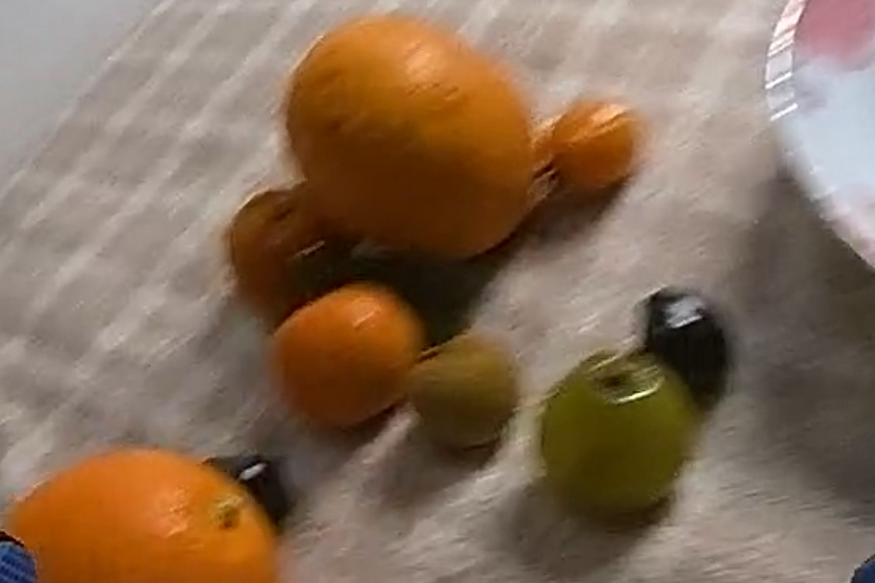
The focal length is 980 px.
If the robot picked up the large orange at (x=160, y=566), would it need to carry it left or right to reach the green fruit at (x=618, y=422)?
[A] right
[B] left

[A]

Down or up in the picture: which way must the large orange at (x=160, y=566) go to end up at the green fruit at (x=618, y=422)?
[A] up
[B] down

[A]

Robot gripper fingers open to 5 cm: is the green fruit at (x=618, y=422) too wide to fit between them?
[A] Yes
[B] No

[B]

